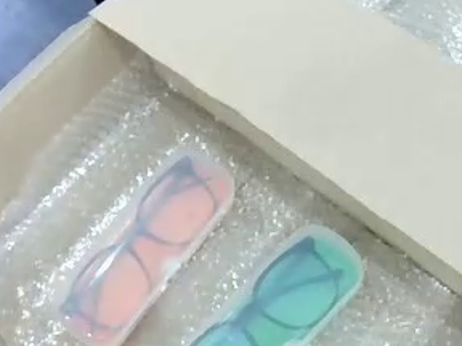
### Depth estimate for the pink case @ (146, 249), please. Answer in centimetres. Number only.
43.2

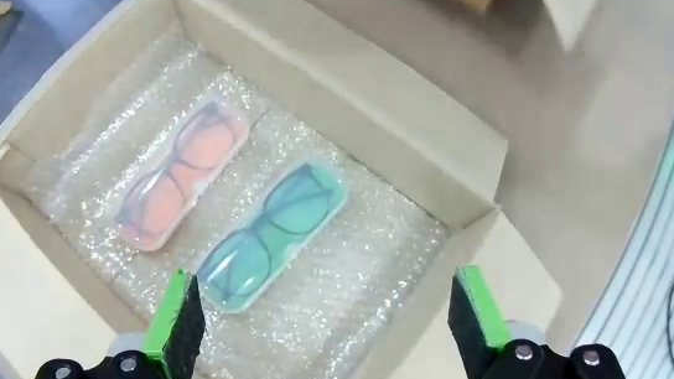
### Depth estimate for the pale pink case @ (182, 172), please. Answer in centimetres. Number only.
43.3

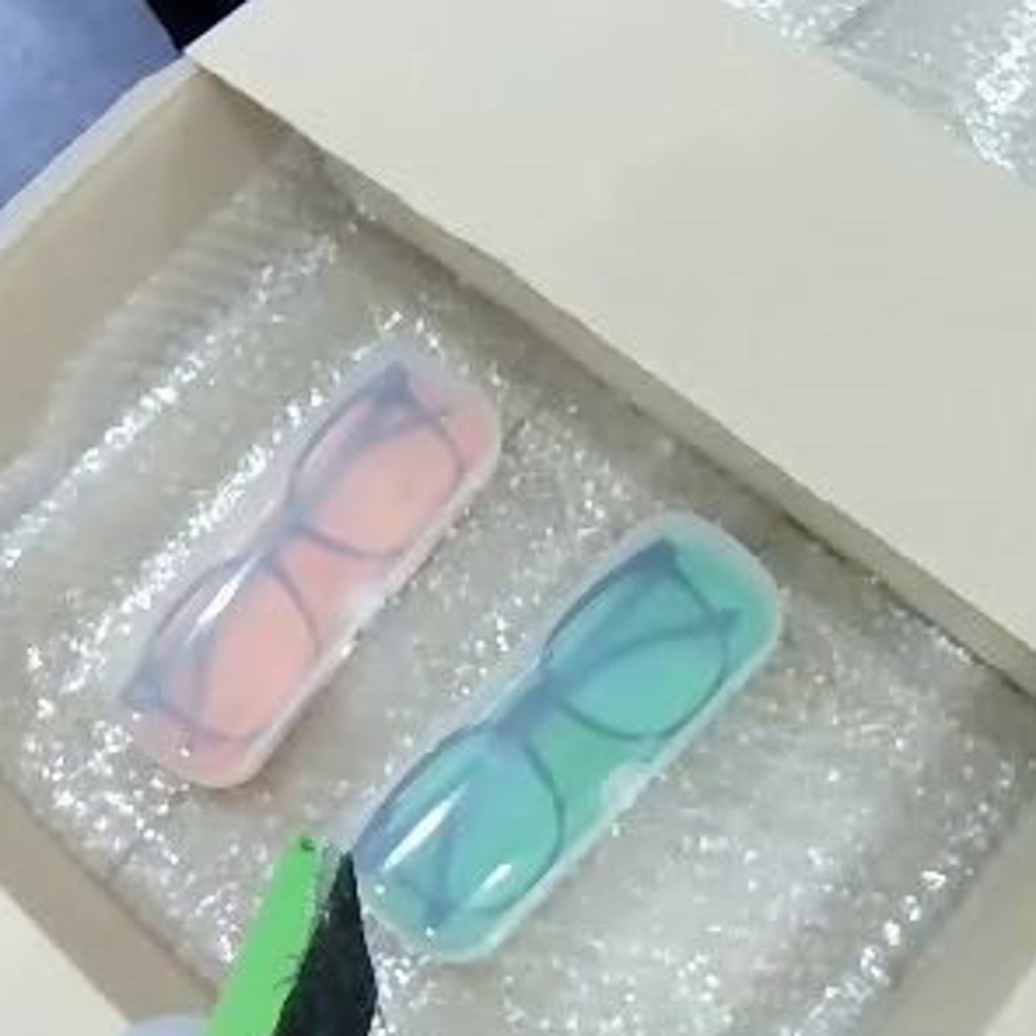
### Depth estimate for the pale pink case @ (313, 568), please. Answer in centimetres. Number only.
43.2

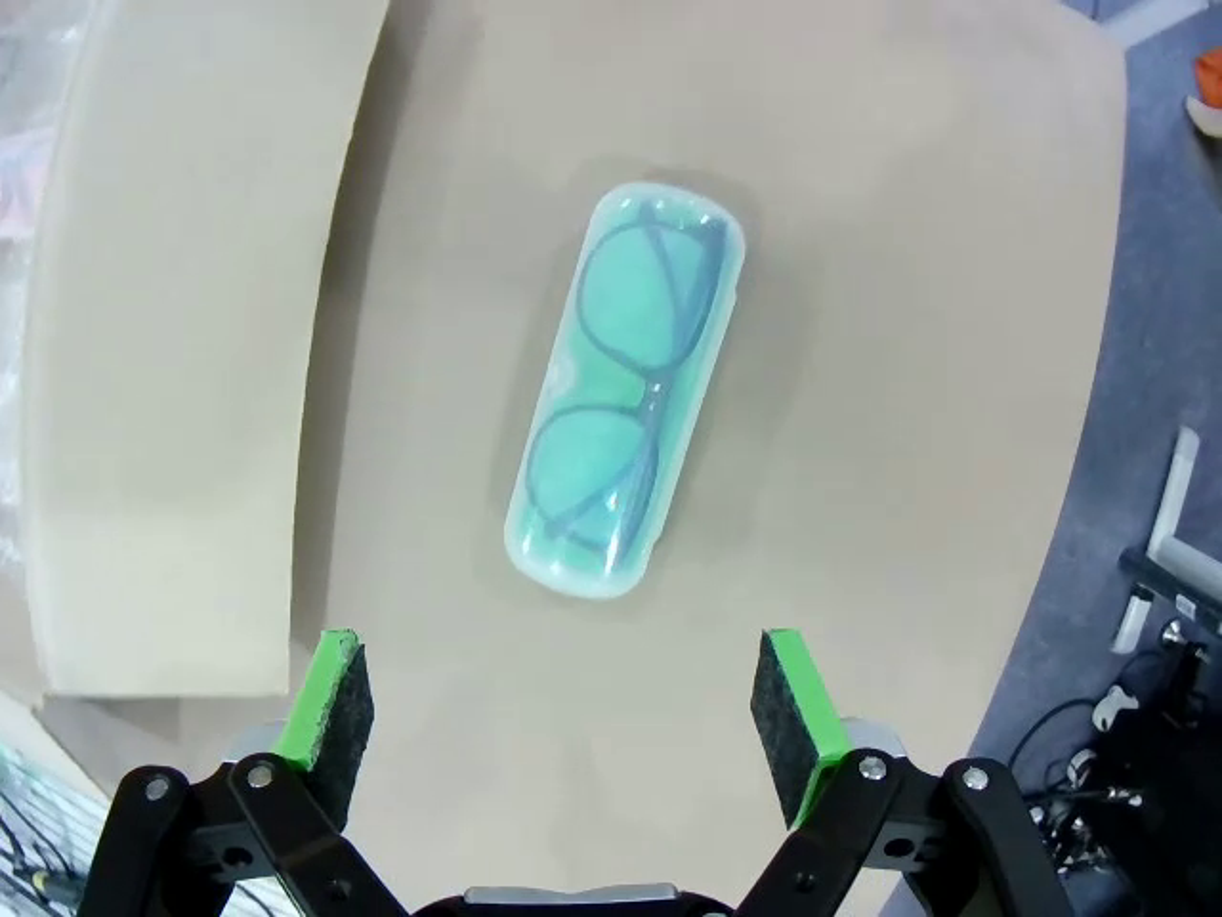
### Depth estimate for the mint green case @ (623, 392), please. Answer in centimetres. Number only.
25.9

